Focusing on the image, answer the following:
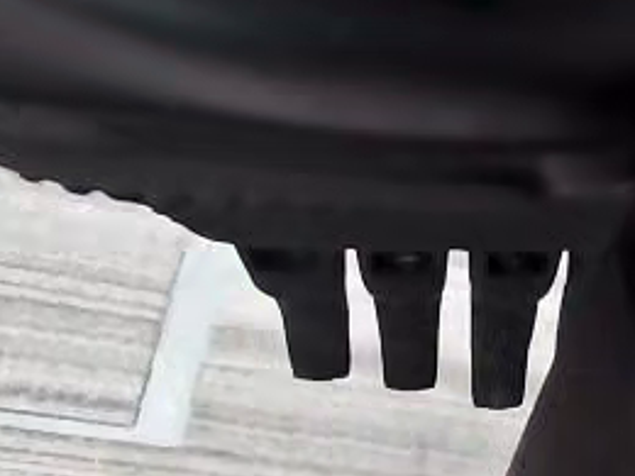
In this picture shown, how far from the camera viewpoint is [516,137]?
0.055 metres

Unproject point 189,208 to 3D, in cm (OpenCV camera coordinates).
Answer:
(-1.1, -0.2, 7.6)

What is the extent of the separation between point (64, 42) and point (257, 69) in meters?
0.014

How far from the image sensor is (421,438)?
61.9 centimetres

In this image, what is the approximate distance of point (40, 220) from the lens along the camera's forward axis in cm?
71.6

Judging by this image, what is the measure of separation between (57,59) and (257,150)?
15 mm

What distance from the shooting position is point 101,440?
61.6 centimetres

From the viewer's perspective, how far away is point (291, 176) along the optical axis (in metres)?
0.067

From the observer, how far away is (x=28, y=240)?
0.705 meters

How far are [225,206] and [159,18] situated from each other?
2.0cm

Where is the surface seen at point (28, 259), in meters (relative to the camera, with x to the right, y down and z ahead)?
(-0.233, 0.025, 0.695)

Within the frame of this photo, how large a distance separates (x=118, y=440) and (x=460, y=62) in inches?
24.15

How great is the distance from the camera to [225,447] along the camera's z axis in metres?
0.615

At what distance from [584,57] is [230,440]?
1.976 ft

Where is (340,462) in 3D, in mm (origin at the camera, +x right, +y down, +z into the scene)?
(17, 187, 609)

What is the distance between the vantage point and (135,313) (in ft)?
2.214

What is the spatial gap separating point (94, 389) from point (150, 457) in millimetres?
73

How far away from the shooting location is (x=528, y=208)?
0.206 ft
